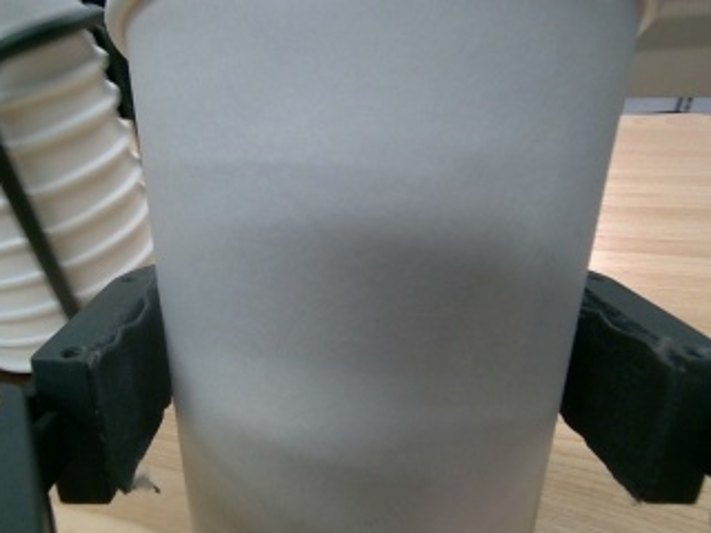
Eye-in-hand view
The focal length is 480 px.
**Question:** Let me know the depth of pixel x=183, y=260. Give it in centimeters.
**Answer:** 6.3cm.

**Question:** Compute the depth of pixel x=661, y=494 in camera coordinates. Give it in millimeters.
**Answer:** 73mm.

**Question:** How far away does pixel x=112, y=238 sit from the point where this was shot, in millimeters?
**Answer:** 171mm.

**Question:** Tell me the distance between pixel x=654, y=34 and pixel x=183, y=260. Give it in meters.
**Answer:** 1.460m.

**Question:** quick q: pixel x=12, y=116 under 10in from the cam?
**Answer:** Yes.

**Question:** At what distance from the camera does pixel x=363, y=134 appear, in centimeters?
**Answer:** 5.0cm.

